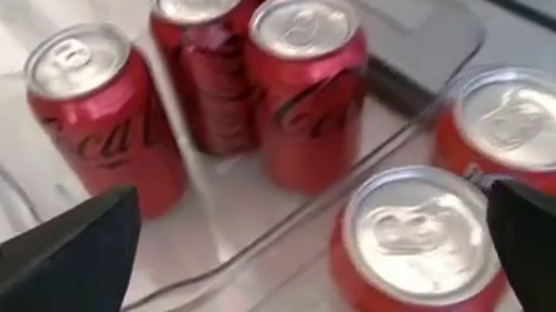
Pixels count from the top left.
- How far off is the red cans at (304, 82) from whoever took this picture?
- 245 millimetres.
- How far off is the orange-red cans at (419, 242) from whoever took this picture?
- 184 millimetres.
- How far off is the spot at pixel (485, 11) from whoever took this picture?
- 1754 millimetres.
- How far off is the spot at pixel (185, 311) from whoever took this picture?
- 299 millimetres.
- How far off is the spot at pixel (43, 166) from whoever took this picture?
- 373 millimetres.
- How far off is the spot at pixel (36, 65) from whoever took this picture?
- 247 millimetres.
- Give an estimate of the distance between the red cans at (304, 82) and the orange-red cans at (419, 242).
- 99 millimetres.
